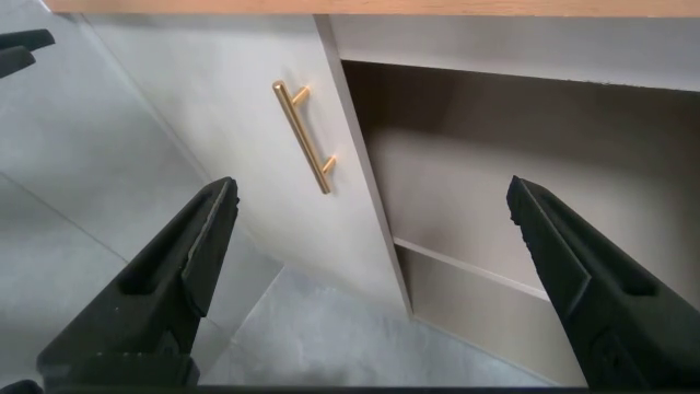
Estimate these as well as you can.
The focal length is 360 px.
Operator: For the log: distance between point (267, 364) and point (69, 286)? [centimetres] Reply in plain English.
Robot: distance from point (267, 364) to point (69, 286) is roughly 49.1 centimetres
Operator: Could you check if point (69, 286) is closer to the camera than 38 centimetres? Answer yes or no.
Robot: No
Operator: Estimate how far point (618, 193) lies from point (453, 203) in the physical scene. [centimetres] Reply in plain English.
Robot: The estimated distance from point (618, 193) to point (453, 203) is 21.6 centimetres.
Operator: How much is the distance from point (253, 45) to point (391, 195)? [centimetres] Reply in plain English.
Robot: Point (253, 45) and point (391, 195) sit about 32.4 centimetres from each other.
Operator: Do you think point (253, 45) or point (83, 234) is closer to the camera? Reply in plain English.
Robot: Checking point (253, 45) against point (83, 234), the one with less depth is point (253, 45).
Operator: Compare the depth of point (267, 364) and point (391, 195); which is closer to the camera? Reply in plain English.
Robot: Between point (391, 195) and point (267, 364), the nearer to the camera turns out to be point (391, 195).
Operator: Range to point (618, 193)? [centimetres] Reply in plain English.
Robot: Looking through the camera, point (618, 193) is about 47.6 centimetres away.
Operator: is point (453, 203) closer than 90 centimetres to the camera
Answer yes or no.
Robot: Yes
